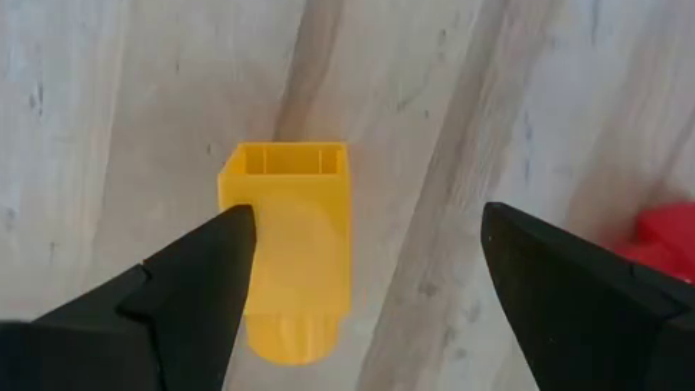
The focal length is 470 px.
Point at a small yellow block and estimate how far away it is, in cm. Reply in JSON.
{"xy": [281, 176], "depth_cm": 10.7}
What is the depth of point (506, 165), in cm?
13.7
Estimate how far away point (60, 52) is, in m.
0.13
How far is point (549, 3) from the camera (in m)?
0.12
